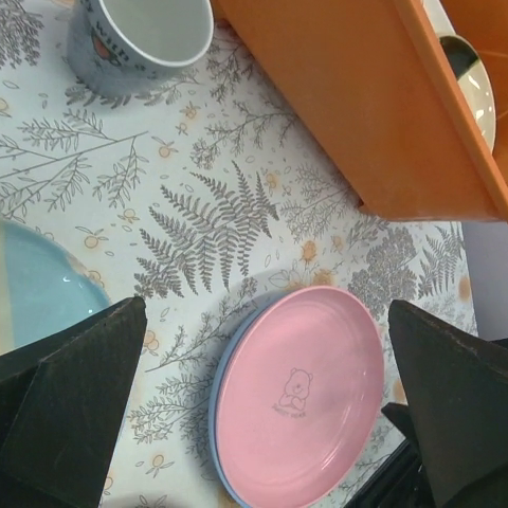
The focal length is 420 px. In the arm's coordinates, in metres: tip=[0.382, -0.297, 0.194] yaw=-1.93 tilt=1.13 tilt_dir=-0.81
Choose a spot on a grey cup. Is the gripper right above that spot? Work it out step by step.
Grey cup: pixel (141, 36)
Spot straight below the gripper: (91, 298)
Offset right in the picture ≈ 0.000 m
Offset up in the picture ≈ 0.156 m
Picture right, in the arm's axes = (cos(yaw), sin(yaw)) = (cos(-1.93), sin(-1.93)) = (-0.352, -0.936)
Picture up, in the arm's axes = (-sin(yaw), cos(yaw)) = (0.936, -0.352)
Move = offset right × picture right + offset up × picture up = 0.000 × (-0.352, -0.936) + 0.156 × (0.936, -0.352) = (0.146, -0.055) m
New position = tip + move = (0.382, -0.297) + (0.146, -0.055) = (0.528, -0.352) m
Length of the move = √(0.146² + (-0.055)²) = 0.156 m
Lined up (within 0.02 m)? 0.156 ≥ 0.02, so no
